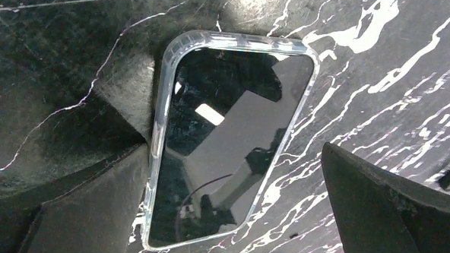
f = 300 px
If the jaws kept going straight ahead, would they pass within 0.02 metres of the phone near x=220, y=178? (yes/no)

no

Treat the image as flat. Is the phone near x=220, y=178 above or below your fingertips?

below

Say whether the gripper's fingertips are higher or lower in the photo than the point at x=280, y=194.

higher

